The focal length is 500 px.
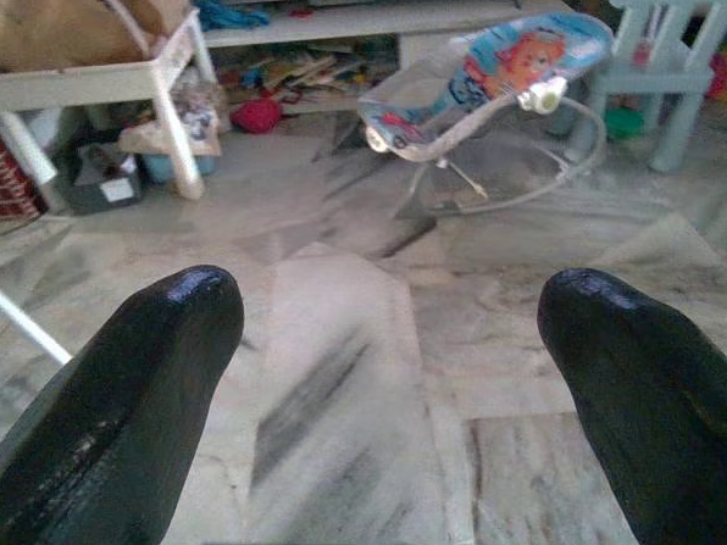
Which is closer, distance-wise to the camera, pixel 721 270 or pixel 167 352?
pixel 167 352

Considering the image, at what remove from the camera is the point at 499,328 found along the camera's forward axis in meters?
1.014

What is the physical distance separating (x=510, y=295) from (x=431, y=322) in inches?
7.30

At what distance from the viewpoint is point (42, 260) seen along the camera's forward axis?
4.117ft

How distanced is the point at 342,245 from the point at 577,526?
2.466 ft

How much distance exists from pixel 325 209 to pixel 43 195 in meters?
0.787

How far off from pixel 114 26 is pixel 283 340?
802 mm

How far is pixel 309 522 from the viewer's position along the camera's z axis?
2.590 feet

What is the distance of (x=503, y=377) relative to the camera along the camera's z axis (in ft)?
3.076

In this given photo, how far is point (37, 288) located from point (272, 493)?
793 mm

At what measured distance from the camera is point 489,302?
3.486 ft

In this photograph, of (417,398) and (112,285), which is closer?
(417,398)

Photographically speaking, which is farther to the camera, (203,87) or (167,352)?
(203,87)

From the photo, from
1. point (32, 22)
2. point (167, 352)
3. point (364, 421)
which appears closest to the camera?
point (167, 352)

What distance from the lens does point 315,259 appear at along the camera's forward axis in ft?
3.934

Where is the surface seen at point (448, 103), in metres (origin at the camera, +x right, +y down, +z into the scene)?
(0.233, -0.467, 1.369)

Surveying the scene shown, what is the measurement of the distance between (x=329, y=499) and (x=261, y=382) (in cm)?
26.2

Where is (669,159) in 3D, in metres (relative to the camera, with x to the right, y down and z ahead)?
(0.810, -0.301, 1.320)

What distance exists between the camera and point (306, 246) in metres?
1.235

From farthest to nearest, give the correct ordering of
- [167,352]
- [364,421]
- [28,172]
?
[28,172], [364,421], [167,352]

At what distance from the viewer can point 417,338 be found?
1.013 m

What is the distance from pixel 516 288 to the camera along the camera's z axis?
3.572 ft

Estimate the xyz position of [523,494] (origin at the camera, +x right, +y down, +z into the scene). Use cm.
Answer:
(25.3, 35.1, 79.4)
